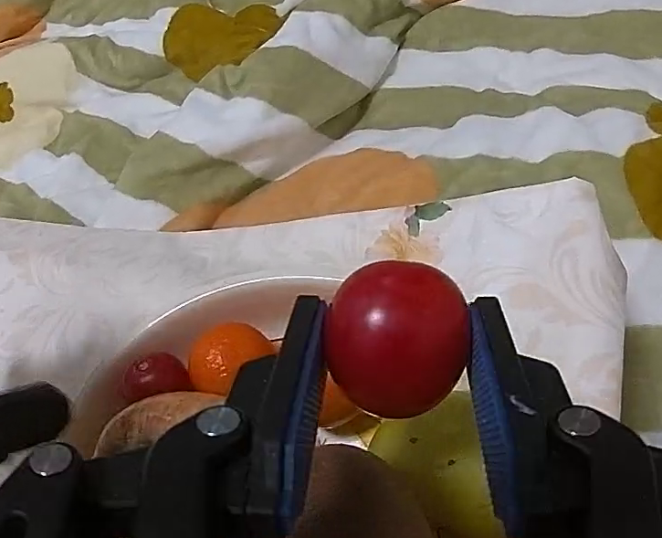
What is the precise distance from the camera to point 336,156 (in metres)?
0.504

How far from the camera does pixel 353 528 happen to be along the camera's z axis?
0.389 feet

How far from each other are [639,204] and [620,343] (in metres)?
0.199

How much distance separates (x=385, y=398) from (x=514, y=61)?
52.9 centimetres

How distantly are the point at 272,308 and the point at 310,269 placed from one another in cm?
5.2

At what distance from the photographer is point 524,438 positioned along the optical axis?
0.076 m

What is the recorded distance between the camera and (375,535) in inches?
4.62

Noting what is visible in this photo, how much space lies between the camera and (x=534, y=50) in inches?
21.43

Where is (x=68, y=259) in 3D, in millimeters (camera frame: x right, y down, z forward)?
(-156, 0, 309)

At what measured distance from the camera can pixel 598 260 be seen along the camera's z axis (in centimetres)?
21.3

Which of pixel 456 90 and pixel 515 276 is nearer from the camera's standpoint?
pixel 515 276

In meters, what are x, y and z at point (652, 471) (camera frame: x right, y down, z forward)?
(0.041, 0.029, 0.062)

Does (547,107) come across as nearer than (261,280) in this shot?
No

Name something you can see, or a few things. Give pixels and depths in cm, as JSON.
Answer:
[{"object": "red fruit", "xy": [397, 342], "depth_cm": 10.7}]

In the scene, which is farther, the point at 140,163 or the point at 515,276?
the point at 140,163

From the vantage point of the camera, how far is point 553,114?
1.445ft

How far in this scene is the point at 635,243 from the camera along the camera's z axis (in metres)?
0.342

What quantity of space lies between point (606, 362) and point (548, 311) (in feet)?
0.106
